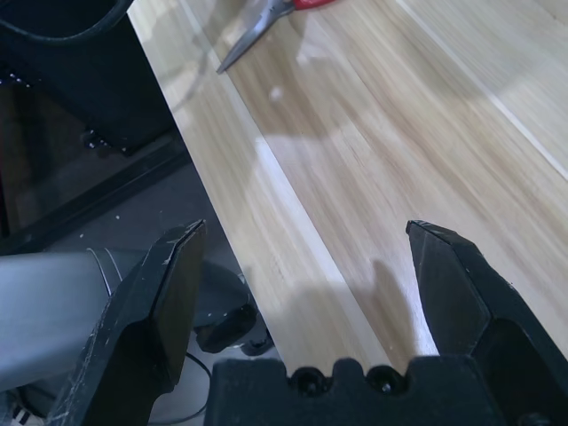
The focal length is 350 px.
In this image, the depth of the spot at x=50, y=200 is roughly 1028 mm.
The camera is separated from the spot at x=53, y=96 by 753 mm.
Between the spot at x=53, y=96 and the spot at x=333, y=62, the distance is 738 mm.
